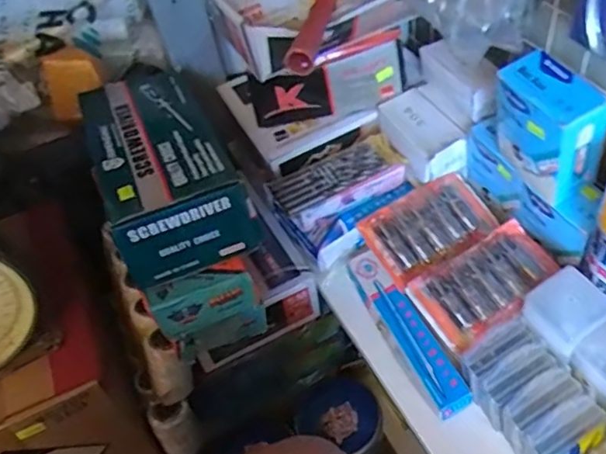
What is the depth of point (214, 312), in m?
0.54
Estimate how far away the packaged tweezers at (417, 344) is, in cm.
60.8
